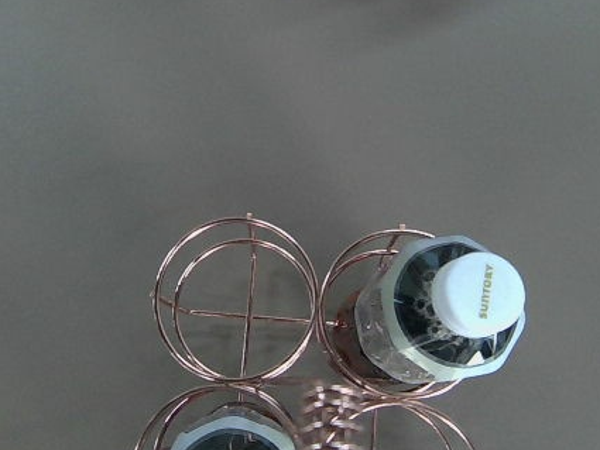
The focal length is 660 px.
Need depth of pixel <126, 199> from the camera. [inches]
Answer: approximately 19.3 inches
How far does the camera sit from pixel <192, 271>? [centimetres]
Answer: approximately 48.1 centimetres
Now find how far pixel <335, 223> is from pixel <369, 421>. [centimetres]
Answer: approximately 14.0 centimetres
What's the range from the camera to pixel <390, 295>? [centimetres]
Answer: approximately 32.3 centimetres
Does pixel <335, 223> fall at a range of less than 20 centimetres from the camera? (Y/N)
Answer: N
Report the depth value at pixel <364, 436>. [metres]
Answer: approximately 0.463 metres
